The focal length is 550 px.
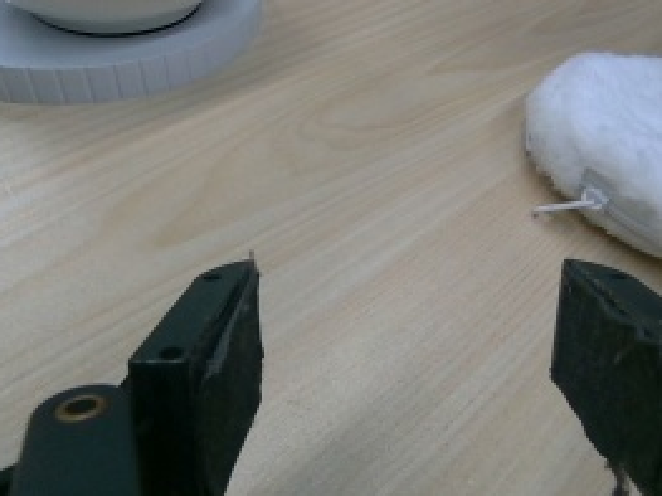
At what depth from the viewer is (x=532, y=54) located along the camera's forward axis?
0.290 m

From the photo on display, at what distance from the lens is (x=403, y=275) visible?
17.7cm

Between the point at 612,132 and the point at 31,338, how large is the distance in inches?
7.83

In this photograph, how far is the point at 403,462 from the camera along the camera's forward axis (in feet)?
0.443

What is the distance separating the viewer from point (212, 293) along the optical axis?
0.088 metres

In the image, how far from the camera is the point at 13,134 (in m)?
0.209

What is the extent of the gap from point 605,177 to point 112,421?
0.179 metres

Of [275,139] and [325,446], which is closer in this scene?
[325,446]

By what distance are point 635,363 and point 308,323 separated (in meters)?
0.102

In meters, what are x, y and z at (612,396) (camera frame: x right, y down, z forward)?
(0.042, 0.022, 0.078)

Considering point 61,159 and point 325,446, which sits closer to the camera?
point 325,446

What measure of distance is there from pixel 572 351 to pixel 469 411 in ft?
0.198

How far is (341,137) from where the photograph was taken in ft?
0.737

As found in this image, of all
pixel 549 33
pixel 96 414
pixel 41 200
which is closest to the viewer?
pixel 96 414

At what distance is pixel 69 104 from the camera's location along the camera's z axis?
22.5cm

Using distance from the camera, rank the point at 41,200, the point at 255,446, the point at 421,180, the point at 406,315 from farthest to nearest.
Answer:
the point at 421,180
the point at 41,200
the point at 406,315
the point at 255,446

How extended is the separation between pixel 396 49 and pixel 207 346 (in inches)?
9.46

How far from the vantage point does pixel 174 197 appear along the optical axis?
19.3 centimetres

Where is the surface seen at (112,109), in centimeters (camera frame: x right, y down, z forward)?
(-8.7, -5.5, 22.5)

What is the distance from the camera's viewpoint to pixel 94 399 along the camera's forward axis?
69 millimetres

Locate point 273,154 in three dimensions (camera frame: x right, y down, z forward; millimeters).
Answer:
(-22, -36, 213)

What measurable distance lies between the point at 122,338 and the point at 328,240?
71 millimetres

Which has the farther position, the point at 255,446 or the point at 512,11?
the point at 512,11
